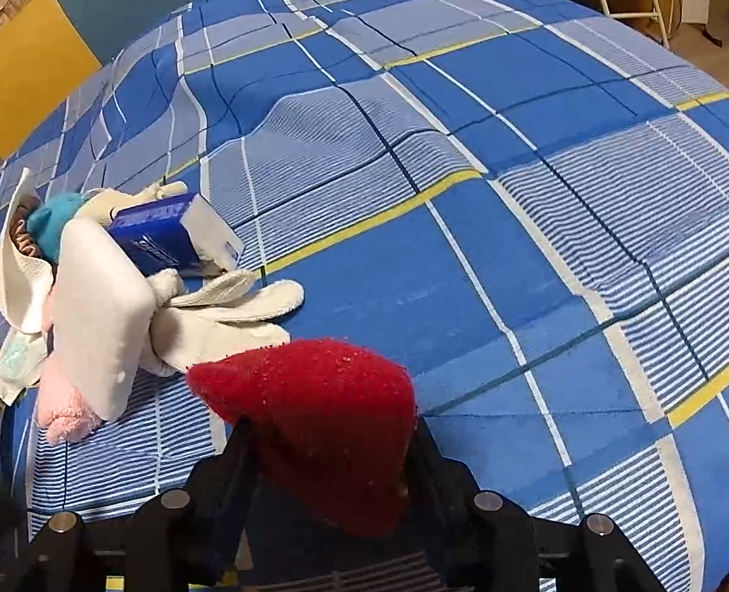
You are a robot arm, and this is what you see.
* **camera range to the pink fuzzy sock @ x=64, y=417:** 16.7 centimetres
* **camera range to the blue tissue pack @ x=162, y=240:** 19.1 centimetres
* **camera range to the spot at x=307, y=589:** 12.0 centimetres
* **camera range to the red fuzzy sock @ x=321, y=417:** 9.9 centimetres
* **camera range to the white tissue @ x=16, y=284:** 21.4 centimetres
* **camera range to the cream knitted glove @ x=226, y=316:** 17.4 centimetres
